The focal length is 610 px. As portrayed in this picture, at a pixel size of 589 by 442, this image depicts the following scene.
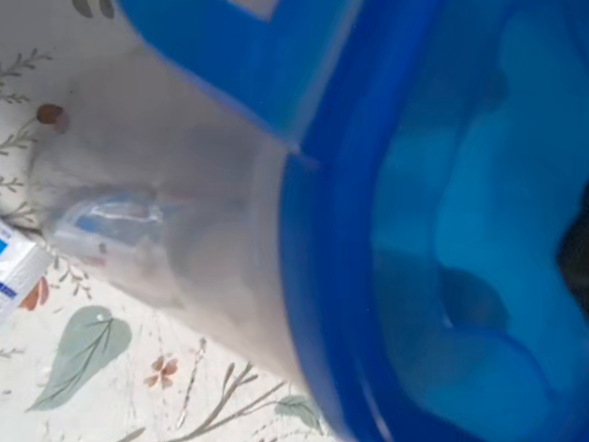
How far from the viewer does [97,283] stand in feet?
0.635

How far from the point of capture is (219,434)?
0.724 feet

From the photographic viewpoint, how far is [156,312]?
0.204 m

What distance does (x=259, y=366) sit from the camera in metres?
0.224

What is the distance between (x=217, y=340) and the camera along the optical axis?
0.713 feet

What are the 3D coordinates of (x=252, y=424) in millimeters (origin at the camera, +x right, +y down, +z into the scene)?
(-14, 71, 228)

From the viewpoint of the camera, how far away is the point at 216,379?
0.718ft

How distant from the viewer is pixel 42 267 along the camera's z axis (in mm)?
183

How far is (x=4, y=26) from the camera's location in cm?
17.6

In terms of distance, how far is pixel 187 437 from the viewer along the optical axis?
21.4cm

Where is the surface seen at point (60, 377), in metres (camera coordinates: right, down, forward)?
(-0.068, 0.044, 0.190)
